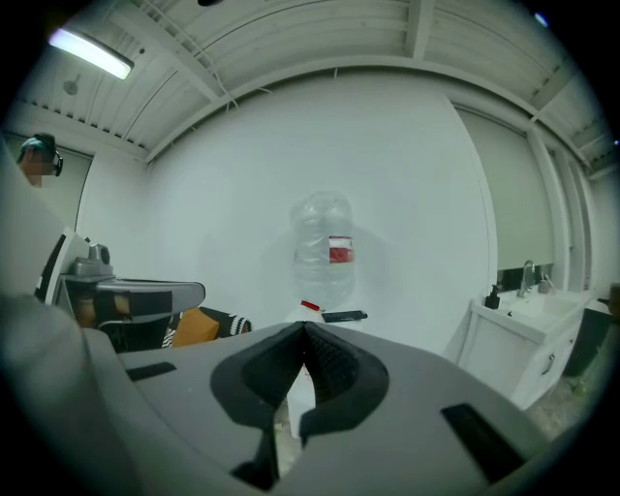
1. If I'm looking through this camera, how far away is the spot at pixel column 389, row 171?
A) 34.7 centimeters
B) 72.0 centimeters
B) 72.0 centimeters
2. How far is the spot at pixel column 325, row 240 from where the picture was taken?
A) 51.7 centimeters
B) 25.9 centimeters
A) 51.7 centimeters
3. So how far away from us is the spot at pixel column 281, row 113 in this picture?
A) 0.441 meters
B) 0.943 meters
B) 0.943 meters
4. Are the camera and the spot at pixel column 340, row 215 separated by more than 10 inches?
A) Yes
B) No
A) Yes
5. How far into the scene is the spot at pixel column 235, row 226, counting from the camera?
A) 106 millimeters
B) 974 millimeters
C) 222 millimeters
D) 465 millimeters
B) 974 millimeters
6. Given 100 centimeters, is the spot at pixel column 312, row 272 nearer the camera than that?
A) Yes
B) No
A) Yes
